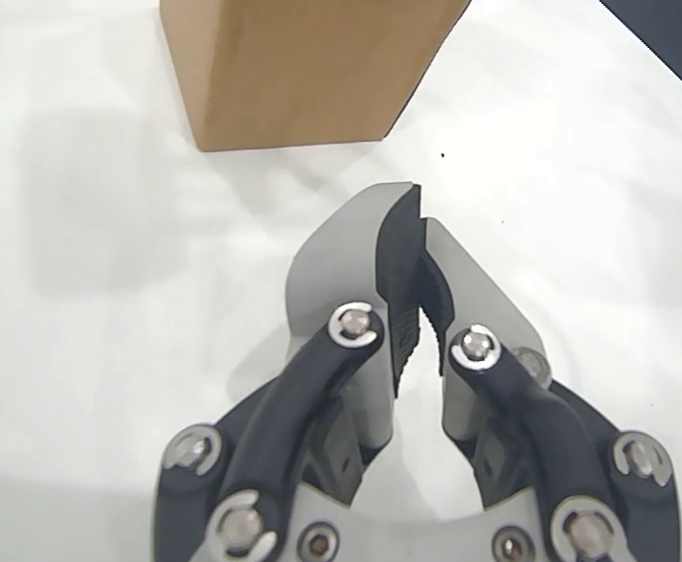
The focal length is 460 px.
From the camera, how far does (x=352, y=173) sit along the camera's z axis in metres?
0.197

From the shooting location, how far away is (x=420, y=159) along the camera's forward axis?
0.700 feet

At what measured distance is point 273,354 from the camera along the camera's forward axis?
15.6 cm

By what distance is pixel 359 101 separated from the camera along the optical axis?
0.176 meters

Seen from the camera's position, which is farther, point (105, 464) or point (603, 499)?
point (105, 464)

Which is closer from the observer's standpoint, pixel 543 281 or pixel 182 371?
pixel 182 371

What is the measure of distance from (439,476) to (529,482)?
0.316 ft

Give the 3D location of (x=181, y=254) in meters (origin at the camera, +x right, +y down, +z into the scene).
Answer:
(-0.052, -0.009, 0.160)

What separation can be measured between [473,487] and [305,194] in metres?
0.124

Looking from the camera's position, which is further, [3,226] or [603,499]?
[3,226]

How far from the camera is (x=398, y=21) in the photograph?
144 mm

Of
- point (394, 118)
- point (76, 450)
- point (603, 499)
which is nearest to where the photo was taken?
point (603, 499)

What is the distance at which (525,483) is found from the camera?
6.9 cm

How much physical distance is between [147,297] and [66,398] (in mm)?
34

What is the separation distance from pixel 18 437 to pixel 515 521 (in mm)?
123

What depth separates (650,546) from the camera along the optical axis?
60 millimetres

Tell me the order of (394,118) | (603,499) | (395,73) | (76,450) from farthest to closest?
(394,118)
(395,73)
(76,450)
(603,499)

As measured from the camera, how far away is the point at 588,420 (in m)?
0.078

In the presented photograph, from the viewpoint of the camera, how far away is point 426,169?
213 mm

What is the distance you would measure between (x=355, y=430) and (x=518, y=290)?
138mm

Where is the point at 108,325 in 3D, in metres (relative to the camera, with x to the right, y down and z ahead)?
(-0.067, 0.013, 0.145)

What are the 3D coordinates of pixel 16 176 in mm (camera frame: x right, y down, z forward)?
(-101, -33, 153)

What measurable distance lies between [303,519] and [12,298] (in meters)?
0.116
